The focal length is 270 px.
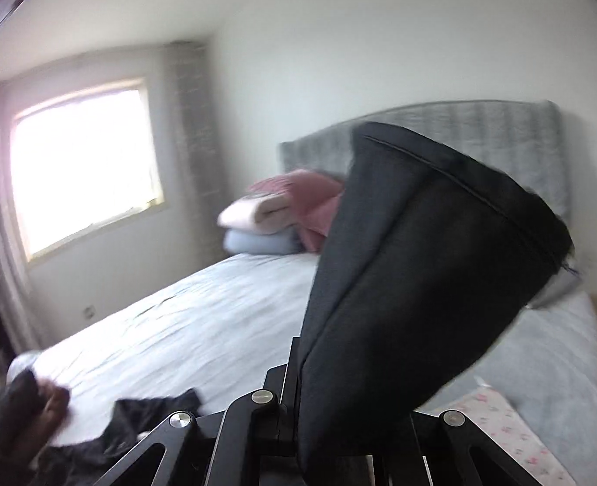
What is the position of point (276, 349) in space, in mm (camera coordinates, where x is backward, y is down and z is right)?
(-606, 251, -56)

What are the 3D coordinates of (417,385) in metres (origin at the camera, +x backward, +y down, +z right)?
(-0.053, 0.034, 0.028)

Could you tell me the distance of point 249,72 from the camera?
76.36 inches

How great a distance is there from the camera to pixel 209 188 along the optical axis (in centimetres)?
240.6

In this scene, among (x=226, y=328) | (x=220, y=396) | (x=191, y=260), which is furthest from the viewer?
(x=191, y=260)

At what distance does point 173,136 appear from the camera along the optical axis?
2.192 meters

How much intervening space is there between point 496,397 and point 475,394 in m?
0.039

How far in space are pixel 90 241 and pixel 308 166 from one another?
5.879 ft

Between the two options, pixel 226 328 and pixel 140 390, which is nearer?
pixel 140 390

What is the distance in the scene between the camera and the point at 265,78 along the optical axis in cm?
184.7

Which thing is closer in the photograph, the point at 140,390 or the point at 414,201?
the point at 414,201

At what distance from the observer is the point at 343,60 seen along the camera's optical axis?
1.341 metres

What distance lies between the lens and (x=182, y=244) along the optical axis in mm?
2253

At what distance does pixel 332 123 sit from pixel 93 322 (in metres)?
2.307

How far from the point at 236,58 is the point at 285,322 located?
237.9cm

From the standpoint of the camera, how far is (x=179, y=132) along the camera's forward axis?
2.197 meters

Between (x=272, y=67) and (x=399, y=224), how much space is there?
7.191ft

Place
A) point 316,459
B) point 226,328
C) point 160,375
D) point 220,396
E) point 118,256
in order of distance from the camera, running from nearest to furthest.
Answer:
point 316,459 → point 220,396 → point 160,375 → point 226,328 → point 118,256

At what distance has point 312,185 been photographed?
4.525 ft

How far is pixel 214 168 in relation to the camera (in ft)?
7.977

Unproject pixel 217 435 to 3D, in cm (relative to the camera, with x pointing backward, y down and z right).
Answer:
(-6.0, 5.4, -2.5)

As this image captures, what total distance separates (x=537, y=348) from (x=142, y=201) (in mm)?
2640

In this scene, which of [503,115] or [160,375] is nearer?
[160,375]
